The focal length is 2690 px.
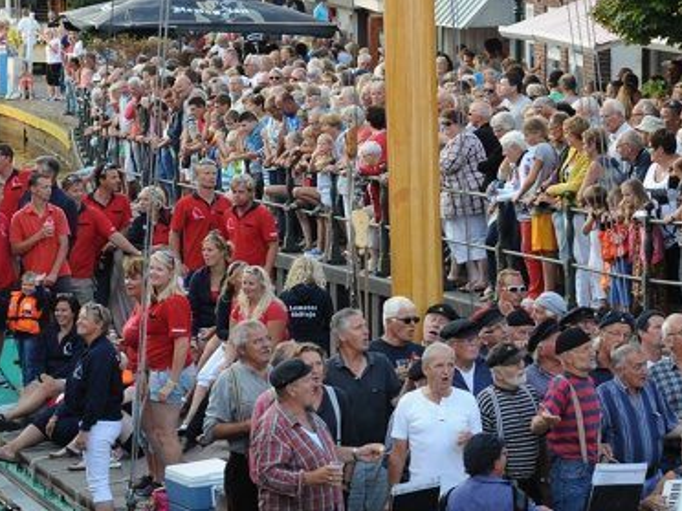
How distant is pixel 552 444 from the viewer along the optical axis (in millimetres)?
12483

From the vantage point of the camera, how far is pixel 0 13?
6638cm

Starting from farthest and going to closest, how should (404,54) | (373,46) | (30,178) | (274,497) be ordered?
(373,46), (30,178), (404,54), (274,497)

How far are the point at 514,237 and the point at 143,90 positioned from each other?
12976 millimetres

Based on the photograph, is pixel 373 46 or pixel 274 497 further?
pixel 373 46

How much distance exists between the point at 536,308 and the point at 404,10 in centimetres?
208

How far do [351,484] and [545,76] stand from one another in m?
15.9

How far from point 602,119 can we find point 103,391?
5.01 m

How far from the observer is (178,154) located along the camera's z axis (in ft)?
89.5

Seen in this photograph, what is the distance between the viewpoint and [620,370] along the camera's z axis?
12888mm

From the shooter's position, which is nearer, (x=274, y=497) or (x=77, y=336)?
(x=274, y=497)

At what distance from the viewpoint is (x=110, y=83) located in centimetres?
3706

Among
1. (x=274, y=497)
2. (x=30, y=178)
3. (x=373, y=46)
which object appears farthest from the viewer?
(x=373, y=46)

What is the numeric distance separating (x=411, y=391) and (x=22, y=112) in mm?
40007

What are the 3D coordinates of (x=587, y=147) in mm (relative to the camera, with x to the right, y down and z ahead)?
(1617, -711, 17592)

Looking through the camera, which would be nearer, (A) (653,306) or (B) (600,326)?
(B) (600,326)

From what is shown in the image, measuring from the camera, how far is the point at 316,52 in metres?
36.9

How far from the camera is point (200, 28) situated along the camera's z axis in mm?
39726

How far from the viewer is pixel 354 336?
12869 millimetres

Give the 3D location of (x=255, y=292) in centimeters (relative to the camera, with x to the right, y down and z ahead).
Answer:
(-48, 21, 1517)

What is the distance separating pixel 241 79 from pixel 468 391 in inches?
672

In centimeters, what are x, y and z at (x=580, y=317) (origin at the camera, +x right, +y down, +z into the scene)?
(122, 32, 1368)

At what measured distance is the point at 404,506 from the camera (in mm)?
11779
